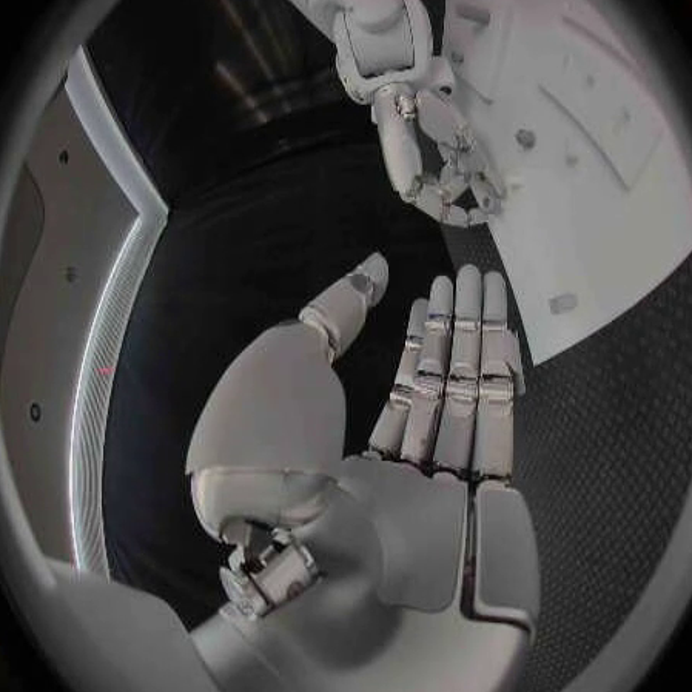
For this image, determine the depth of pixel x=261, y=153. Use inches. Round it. 48
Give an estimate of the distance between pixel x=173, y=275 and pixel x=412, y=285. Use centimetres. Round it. 139
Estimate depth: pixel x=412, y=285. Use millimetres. 760
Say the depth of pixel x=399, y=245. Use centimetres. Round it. 83
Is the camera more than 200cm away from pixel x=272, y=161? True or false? False.
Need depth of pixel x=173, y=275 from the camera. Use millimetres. 1040
